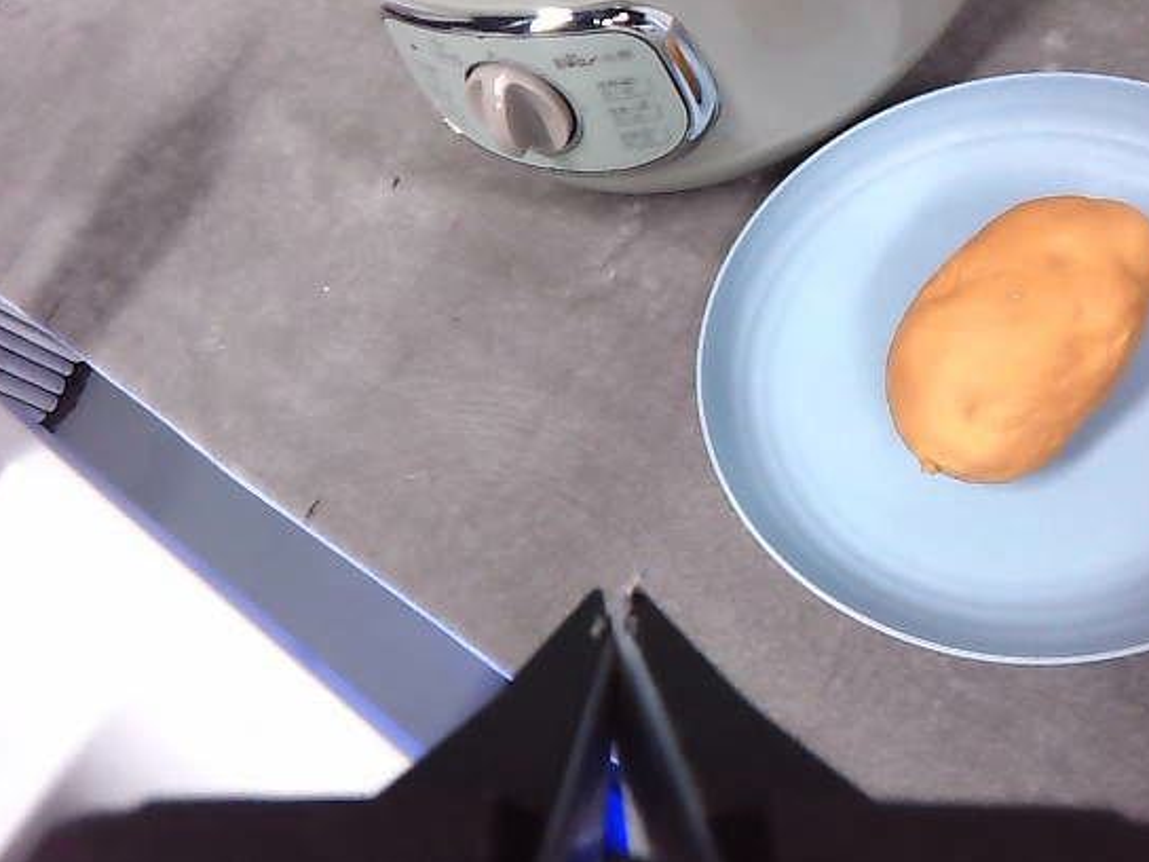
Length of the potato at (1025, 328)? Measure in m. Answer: 0.093
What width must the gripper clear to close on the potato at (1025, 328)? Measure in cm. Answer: 5.9
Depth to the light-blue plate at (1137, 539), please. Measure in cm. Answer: 28.7
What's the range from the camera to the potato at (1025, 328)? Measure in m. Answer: 0.266
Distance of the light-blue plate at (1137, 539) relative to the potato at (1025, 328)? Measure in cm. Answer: 7.8
